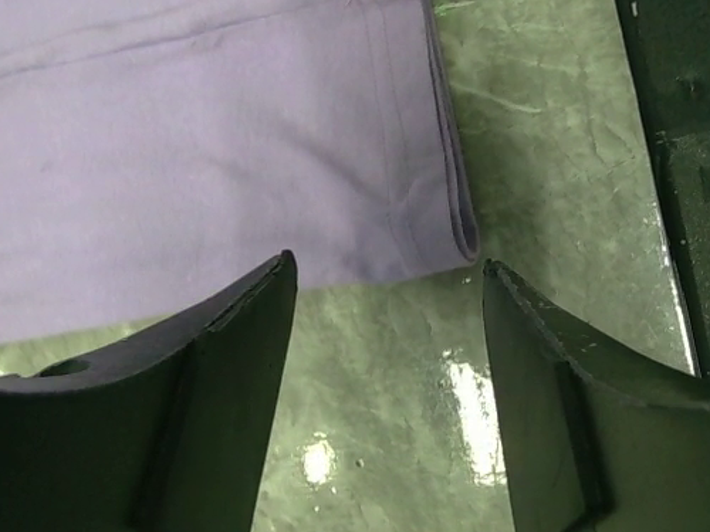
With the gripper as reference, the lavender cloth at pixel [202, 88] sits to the left.
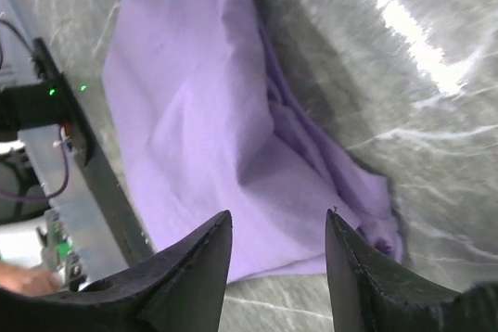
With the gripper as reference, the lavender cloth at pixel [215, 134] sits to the left.
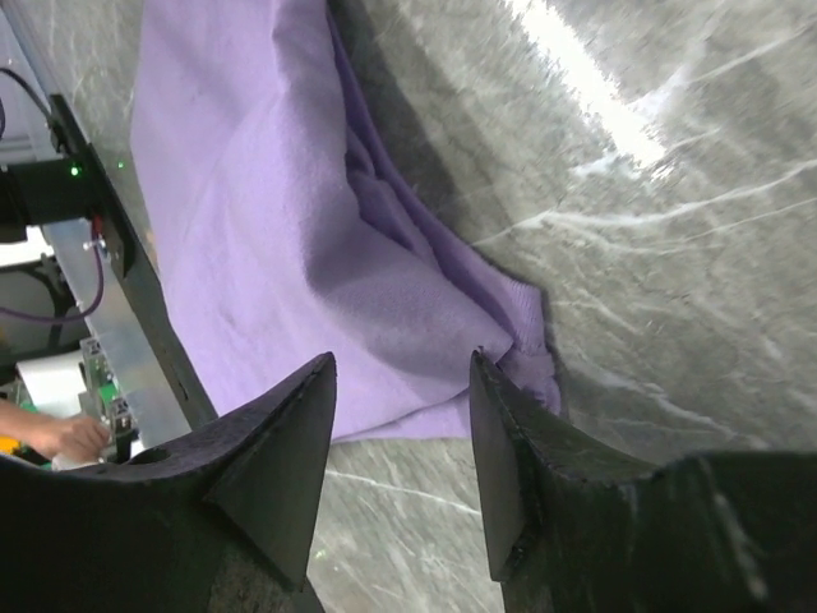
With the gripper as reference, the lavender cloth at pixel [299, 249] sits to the left.
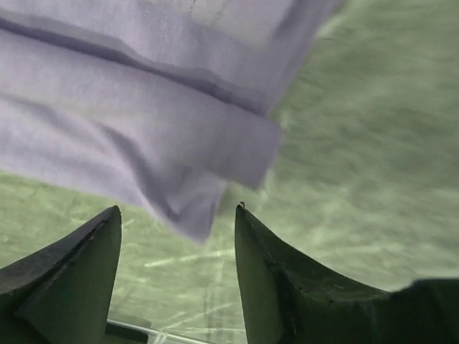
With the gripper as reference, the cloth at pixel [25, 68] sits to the left.
